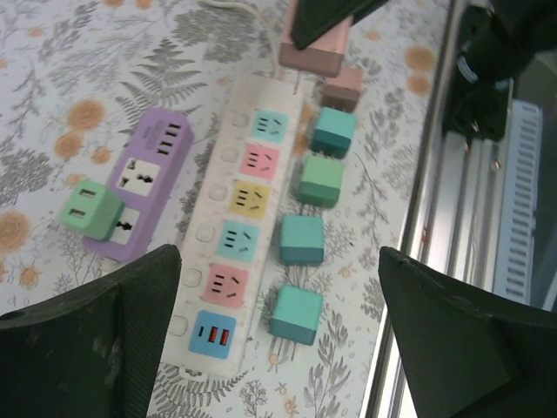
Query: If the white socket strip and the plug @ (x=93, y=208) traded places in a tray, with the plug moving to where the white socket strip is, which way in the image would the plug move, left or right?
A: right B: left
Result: A
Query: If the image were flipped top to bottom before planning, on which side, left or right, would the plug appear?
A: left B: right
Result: A
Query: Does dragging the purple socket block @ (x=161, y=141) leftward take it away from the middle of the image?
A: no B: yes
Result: B
